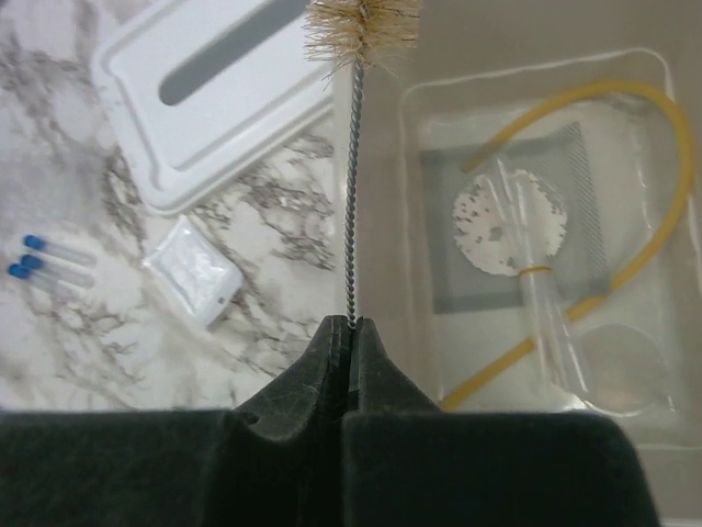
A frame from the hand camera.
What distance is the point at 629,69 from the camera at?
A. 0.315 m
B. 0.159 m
A
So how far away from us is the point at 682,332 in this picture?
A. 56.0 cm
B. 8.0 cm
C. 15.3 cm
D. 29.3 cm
D
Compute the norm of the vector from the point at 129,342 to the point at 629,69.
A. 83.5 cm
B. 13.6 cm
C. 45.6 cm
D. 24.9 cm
C
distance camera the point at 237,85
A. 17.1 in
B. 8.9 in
A
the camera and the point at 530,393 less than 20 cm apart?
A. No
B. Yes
A
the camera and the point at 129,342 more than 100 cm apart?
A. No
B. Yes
A
